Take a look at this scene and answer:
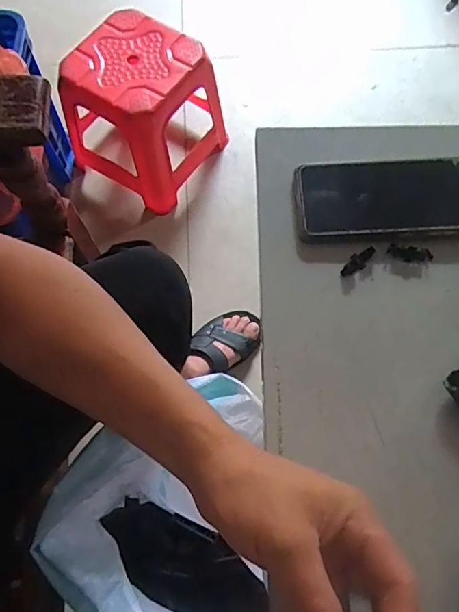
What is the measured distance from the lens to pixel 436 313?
0.387 m

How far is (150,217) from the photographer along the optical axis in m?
1.061

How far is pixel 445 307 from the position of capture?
388 mm

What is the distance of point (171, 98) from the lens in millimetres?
863

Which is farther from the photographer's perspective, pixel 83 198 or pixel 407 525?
pixel 83 198

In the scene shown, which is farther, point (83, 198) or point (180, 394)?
point (83, 198)

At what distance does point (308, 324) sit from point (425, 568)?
189mm

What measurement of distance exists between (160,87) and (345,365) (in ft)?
2.355

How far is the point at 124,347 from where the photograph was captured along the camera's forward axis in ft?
1.063

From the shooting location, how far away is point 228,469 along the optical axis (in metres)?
0.269

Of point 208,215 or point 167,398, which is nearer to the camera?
point 167,398

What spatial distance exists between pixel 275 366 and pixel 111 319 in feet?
0.428

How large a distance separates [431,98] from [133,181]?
2.538ft

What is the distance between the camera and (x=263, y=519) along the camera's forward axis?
24.6 centimetres

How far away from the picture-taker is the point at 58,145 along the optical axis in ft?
3.368

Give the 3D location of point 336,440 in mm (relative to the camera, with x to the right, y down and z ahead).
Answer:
(79, 100, 348)

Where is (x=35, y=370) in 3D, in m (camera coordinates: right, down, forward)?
(-0.145, 0.049, 0.350)

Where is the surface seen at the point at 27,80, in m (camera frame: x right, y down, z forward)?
(-0.221, -0.245, 0.525)

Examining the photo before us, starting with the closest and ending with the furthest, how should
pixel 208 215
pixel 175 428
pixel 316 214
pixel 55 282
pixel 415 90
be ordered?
pixel 175 428 < pixel 55 282 < pixel 316 214 < pixel 208 215 < pixel 415 90

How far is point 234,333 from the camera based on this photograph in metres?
0.899

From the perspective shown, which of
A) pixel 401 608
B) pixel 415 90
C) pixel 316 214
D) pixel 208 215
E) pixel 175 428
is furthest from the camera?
pixel 415 90

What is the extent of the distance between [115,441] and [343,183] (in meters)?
0.351

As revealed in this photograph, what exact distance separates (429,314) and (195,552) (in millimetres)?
481
